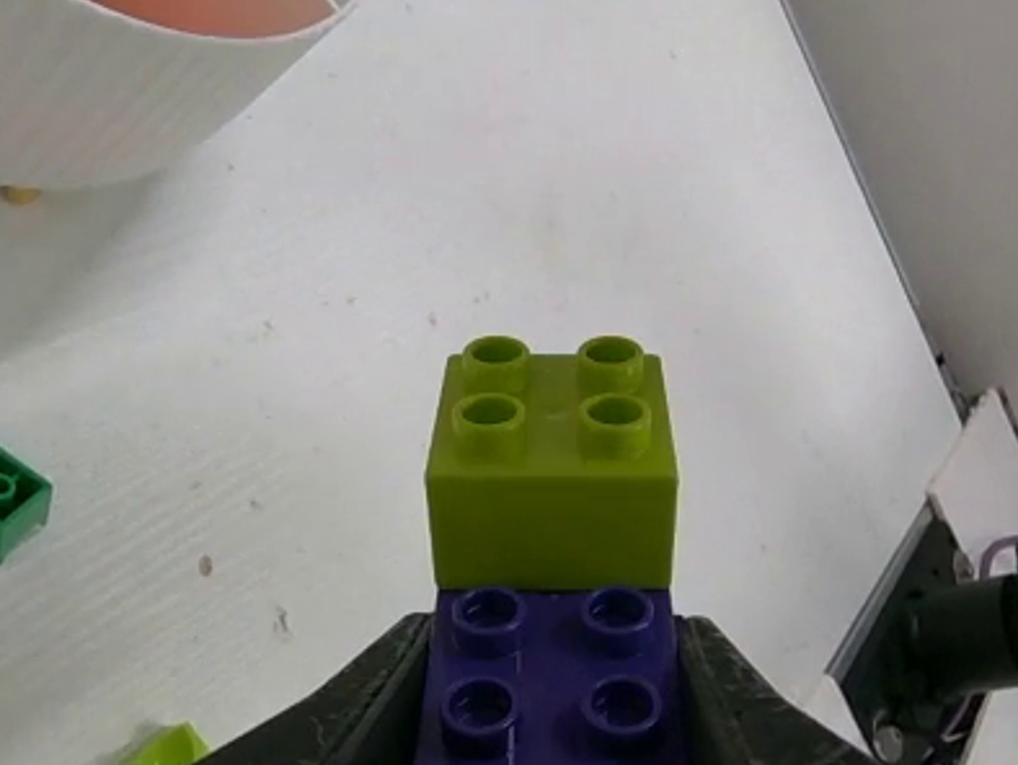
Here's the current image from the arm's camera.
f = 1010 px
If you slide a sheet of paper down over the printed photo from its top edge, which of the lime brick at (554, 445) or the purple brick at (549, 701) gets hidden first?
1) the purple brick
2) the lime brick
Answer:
2)
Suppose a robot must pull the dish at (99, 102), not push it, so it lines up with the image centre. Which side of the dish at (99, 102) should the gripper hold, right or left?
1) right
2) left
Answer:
1)
